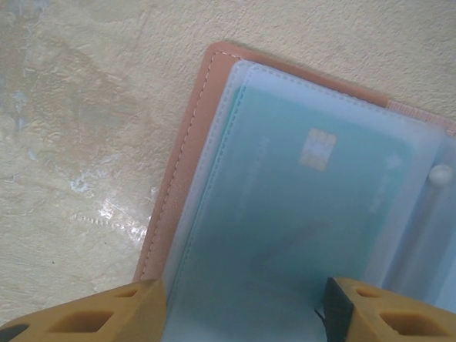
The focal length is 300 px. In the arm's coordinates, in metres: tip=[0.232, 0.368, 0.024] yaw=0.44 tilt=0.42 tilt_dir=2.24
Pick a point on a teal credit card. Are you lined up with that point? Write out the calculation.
Teal credit card: at (306, 182)
Where the gripper would land: (246, 292)
Gap right in the image ≈ 0.018 m
Gap up in the image ≈ 0.034 m
Image right, in the arm's axes = (cos(yaw), sin(yaw)) = (cos(0.44), sin(0.44)) = (0.905, 0.426)
Image up, in the arm's axes = (-sin(yaw), cos(yaw)) = (-0.426, 0.905)
Move = gap right · image right + gap up · image up = 0.018 · (0.905, 0.426) + 0.034 · (-0.426, 0.905) = (0.002, 0.038) m
Target = tip + move = (0.232, 0.368) + (0.002, 0.038) = (0.234, 0.406) m
Distance to move = √(0.002² + 0.038²) = 0.038 m
Lined up (within 0.02 m)? 0.038 ≥ 0.02, so no
